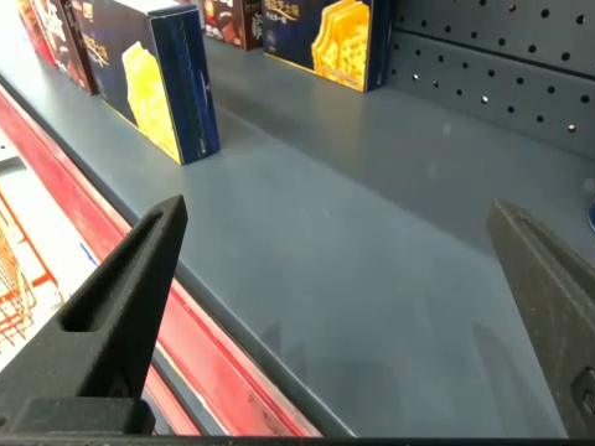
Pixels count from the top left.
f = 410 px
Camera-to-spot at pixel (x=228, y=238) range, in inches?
10.2
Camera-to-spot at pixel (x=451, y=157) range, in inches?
12.6
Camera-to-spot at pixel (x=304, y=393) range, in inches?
7.2
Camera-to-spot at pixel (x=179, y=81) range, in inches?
11.2
